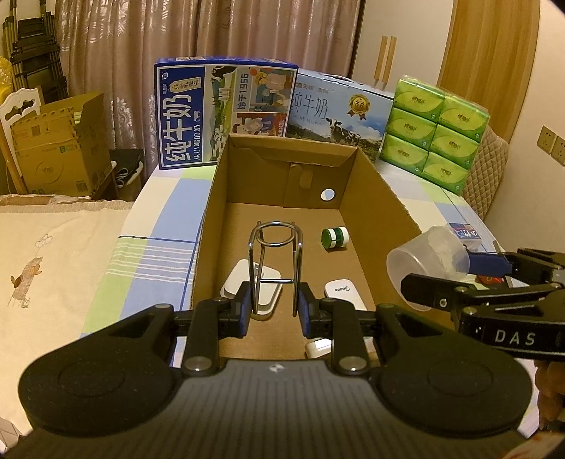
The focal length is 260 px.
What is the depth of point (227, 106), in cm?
47.4
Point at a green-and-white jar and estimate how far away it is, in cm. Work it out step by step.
Position in the image: (334, 237)
Opposite edges: (321, 240), (349, 235)
Apparent span = √((349 − 321)² + (240 − 235)²) = 28 px
Real span ≈ 4.3 cm
Depth = focal length × real span ÷ apparent span = 260 × 4.3 ÷ 28 = 39.9 cm
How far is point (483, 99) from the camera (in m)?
0.645
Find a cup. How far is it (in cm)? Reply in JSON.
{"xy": [427, 261], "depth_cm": 15.6}
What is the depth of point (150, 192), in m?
0.454
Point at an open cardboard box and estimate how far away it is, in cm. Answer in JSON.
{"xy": [385, 191], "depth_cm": 31.7}
